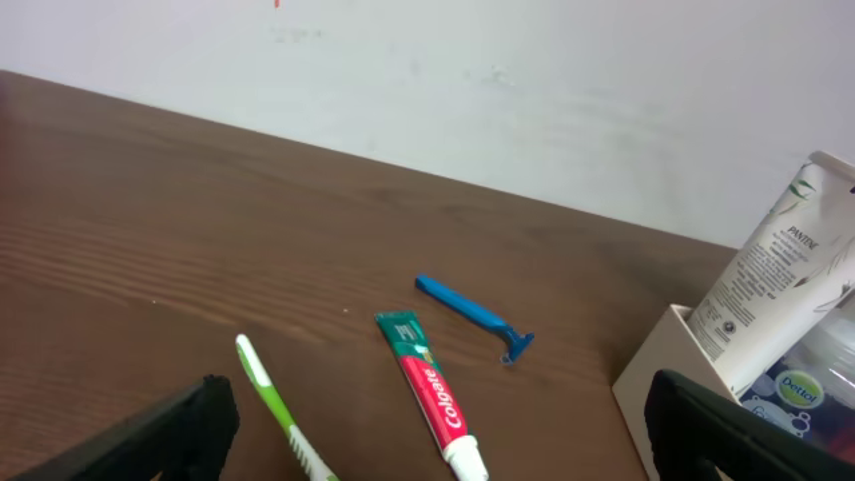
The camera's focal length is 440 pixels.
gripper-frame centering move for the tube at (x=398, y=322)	1.0 inches to the left, 5.2 inches down.
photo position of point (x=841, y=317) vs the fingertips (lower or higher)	Higher.
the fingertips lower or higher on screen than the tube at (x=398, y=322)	Lower.
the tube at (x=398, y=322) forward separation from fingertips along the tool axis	8.0 inches.
